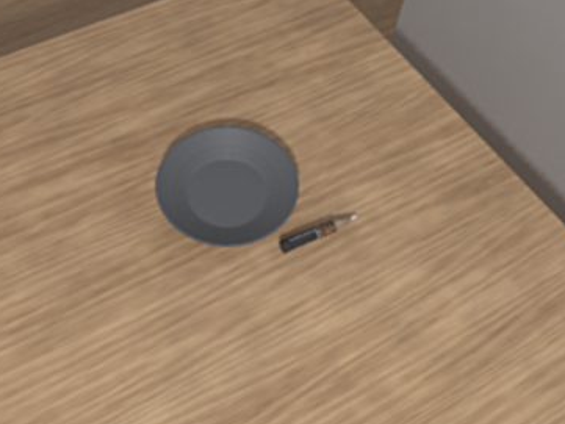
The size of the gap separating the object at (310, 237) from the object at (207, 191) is 13 mm.
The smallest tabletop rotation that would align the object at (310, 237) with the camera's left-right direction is 27°.
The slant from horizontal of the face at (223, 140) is 35°.
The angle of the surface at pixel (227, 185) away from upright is 90°.
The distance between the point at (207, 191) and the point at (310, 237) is 127 mm.
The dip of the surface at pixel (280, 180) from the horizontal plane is 34°.
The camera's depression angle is 59°.
